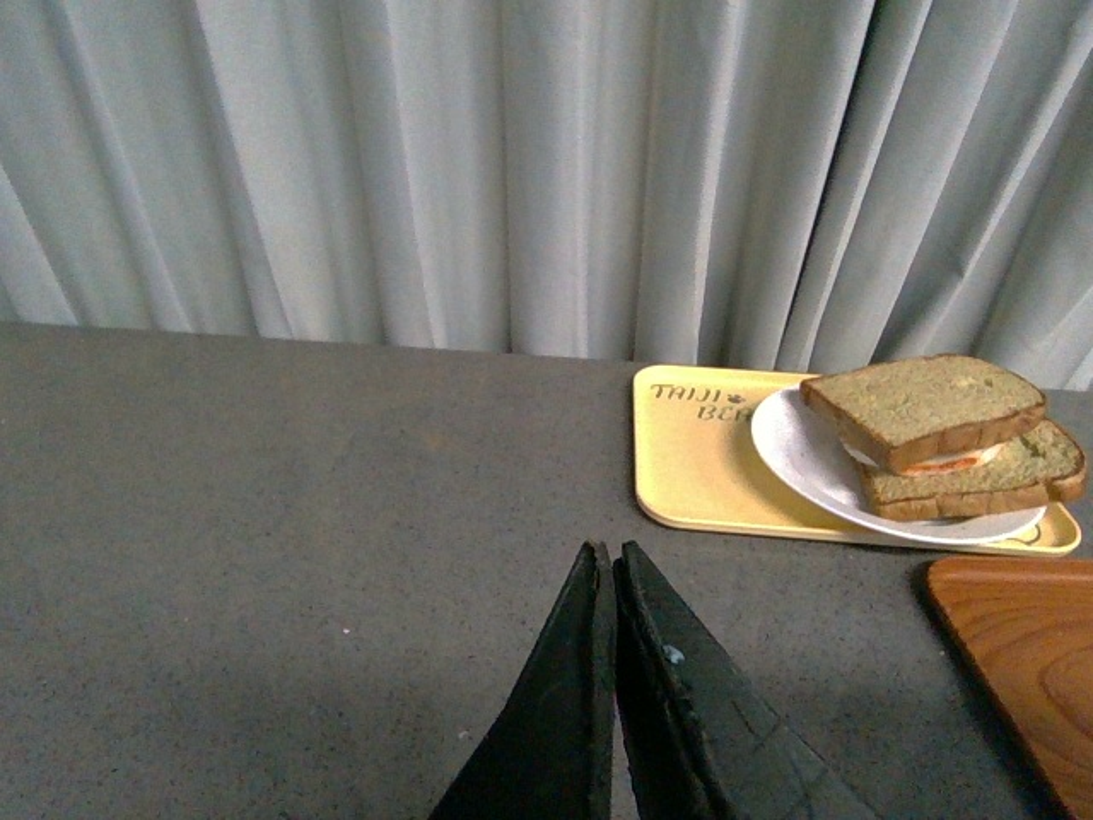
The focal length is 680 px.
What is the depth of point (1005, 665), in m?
0.39
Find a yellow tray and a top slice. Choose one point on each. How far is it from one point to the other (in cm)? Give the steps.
Yellow tray: at (704, 479), depth ≈ 52.4 cm
Top slice: at (909, 410), depth ≈ 48.0 cm
Offset across the image ≈ 14.5 cm
Depth offset = 52.4 - 48.0 = 4.4 cm
Distance = sqrt(offset across the image^2 + depth offset^2) = sqrt(14.5^2 + 4.4^2) = 15.2 cm
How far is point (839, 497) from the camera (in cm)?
49.9
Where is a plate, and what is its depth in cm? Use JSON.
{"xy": [803, 451], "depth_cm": 53.8}
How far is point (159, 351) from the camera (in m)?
0.72
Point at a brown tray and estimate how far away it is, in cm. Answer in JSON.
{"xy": [1018, 615], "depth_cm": 41.6}
